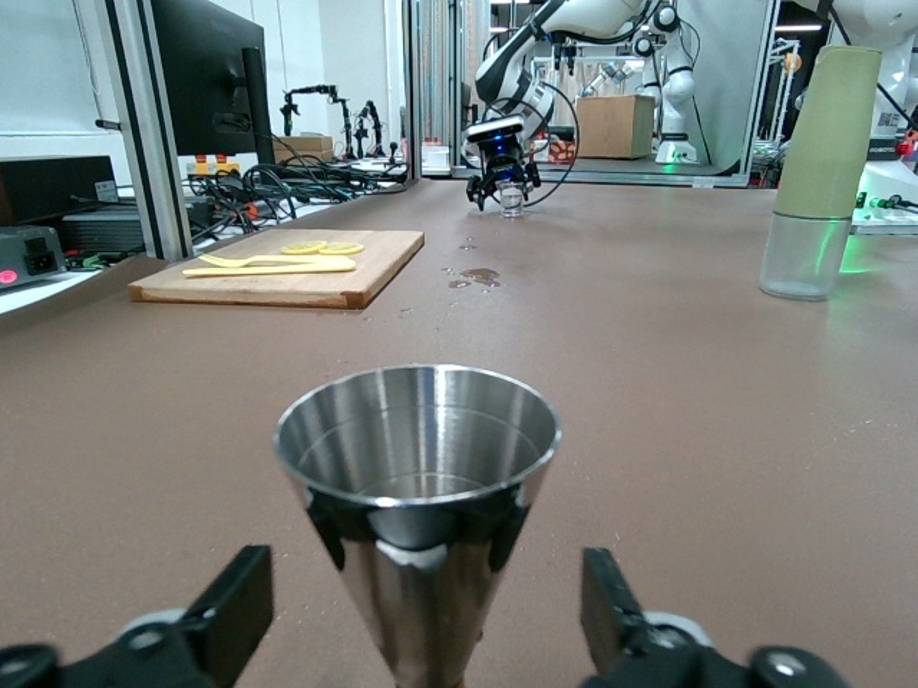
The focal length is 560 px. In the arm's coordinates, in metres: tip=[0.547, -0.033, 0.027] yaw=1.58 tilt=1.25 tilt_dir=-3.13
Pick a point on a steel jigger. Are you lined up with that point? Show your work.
Steel jigger: pixel (416, 475)
Going straight down, the gripper lands at: (434, 660)
Error right in the image ≈ 0.002 m
Error up in the image ≈ -0.032 m (measured in the arm's xy plane; from this camera angle, the point appears above the landing spot)
Image right, in the arm's axes = (cos(yaw), sin(yaw)) = (cos(1.58), sin(1.58)) = (-0.009, 1.000)
Image up, in the arm's axes = (-sin(yaw), cos(yaw)) = (-1.000, -0.009)
Move = error right × image right + error up × image up = 0.002 × (-0.009, 1.000) + (-0.032) × (-1.000, -0.009) = (0.032, 0.002) m
New position = tip + move = (0.547, -0.033) + (0.032, 0.002) = (0.579, -0.031) m
Length of the move = √(0.032² + 0.002²) = 0.032 m
Lined up (within 0.02 m)? 0.032 ≥ 0.02, so no
